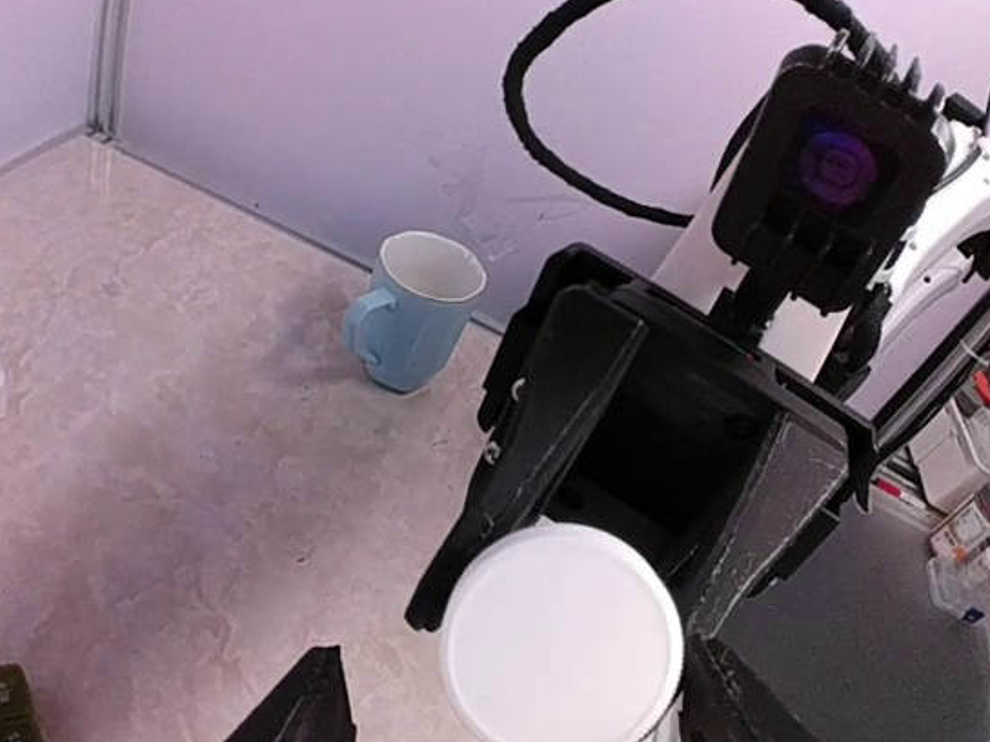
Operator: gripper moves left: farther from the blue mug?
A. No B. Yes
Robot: A. No
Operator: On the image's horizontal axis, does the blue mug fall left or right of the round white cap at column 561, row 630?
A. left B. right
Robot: A. left
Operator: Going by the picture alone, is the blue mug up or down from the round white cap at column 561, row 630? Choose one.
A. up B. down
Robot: A. up
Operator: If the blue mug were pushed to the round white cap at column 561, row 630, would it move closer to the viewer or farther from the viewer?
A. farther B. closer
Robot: B. closer
